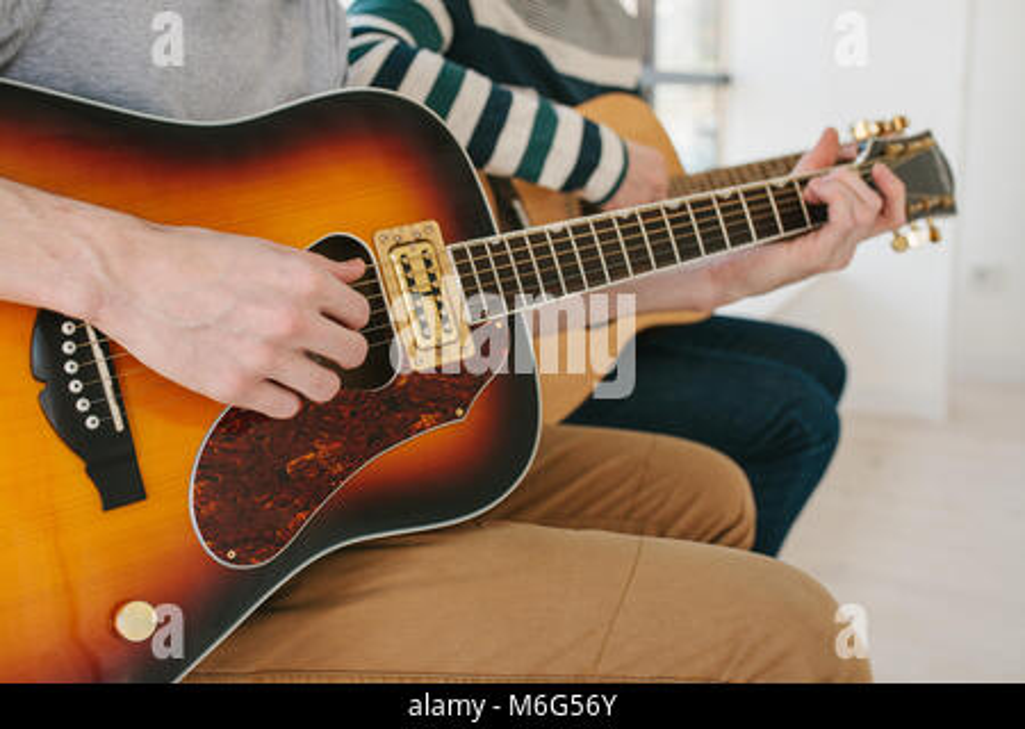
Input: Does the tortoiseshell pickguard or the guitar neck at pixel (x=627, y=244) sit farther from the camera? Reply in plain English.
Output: It would be the guitar neck.
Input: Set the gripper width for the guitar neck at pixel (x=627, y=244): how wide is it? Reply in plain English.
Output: Roughly 4.8 centimeters.
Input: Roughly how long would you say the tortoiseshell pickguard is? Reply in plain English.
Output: I'd guess 20.9 centimeters.
